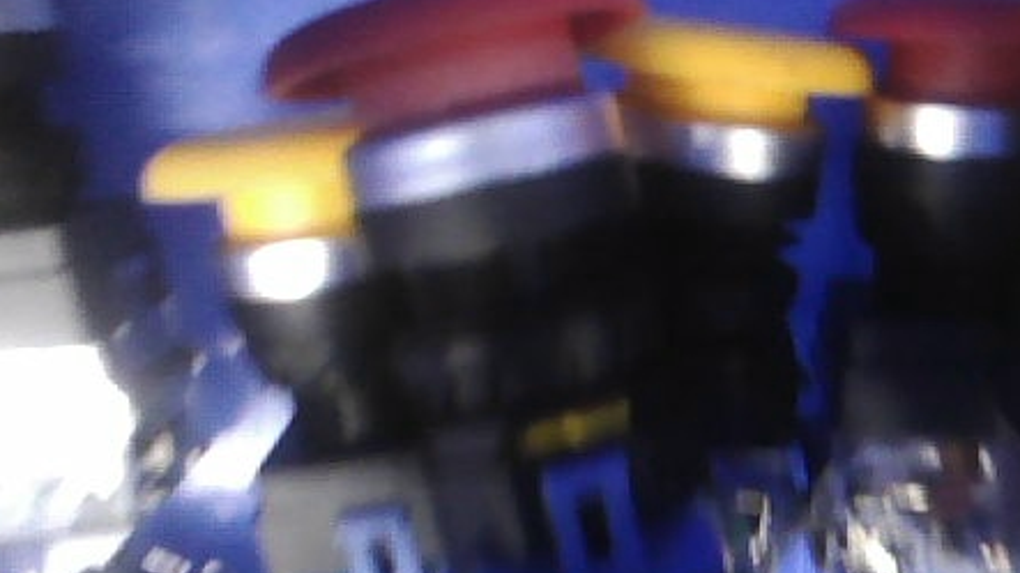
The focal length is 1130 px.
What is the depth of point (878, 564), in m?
0.14
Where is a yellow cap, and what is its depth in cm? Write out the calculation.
Pixel: (694, 70)
Edges: (619, 64), (868, 89)
Size in pixels = √((868 − 619)² + (89 − 64)²) = 250 px
True size ≈ 3.0 cm
Depth = focal length × true size / size in pixels = 1130 × 3.0 / 250 = 13.6 cm
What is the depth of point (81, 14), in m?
0.15
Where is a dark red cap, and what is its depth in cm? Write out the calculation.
Pixel: (438, 51)
Edges: (268, 86), (642, 8)
Size in pixels = √((642 − 268)² + (86 − 8)²) = 382 px
True size ≈ 3.8 cm
Depth = focal length × true size / size in pixels = 1130 × 3.8 / 382 = 11.2 cm
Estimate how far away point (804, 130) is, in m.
0.13
